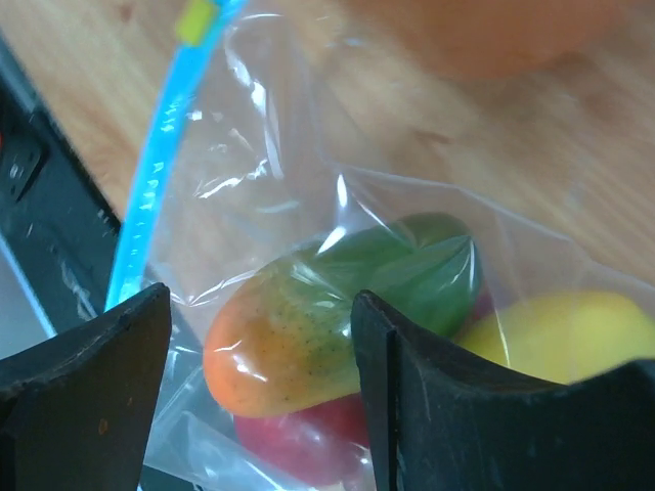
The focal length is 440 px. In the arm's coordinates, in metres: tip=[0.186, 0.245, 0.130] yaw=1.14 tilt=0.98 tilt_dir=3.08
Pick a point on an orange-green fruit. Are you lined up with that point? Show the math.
Orange-green fruit: pixel (280, 367)
Where the gripper would land if lowered vertically: (292, 289)
Offset right in the image ≈ 0.000 m
Offset up in the image ≈ -0.028 m
Image right, in the arm's axes = (cos(yaw), sin(yaw)) = (cos(1.14), sin(1.14)) = (0.418, 0.909)
Image up, in the arm's axes = (-sin(yaw), cos(yaw)) = (-0.909, 0.418)
Move = offset right · image right + offset up · image up = 0.000 · (0.418, 0.909) + (-0.028) · (-0.909, 0.418) = (0.025, -0.012) m
New position = tip + move = (0.186, 0.245) + (0.025, -0.012) = (0.211, 0.233) m
Length of the move = √(0.025² + (-0.012)²) = 0.028 m
Lined up (within 0.02 m)? 0.028 ≥ 0.02, so no
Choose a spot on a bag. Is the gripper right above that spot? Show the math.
Bag: pixel (274, 224)
Where the gripper would land if lowered vertically: (292, 289)
Offset right in the image ≈ -0.060 m
Offset up in the image ≈ 0.031 m
Image right, in the arm's axes = (cos(yaw), sin(yaw)) = (cos(1.14), sin(1.14)) = (0.418, 0.909)
Image up, in the arm's axes = (-sin(yaw), cos(yaw)) = (-0.909, 0.418)
Move = offset right · image right + offset up · image up = -0.060 · (0.418, 0.909) + 0.031 · (-0.909, 0.418) = (-0.053, -0.042) m
New position = tip + move = (0.186, 0.245) + (-0.053, -0.042) = (0.133, 0.203) m
Length of the move = √((-0.053)² + (-0.042)²) = 0.068 m
Lined up (within 0.02 m)? 0.068 ≥ 0.02, so no
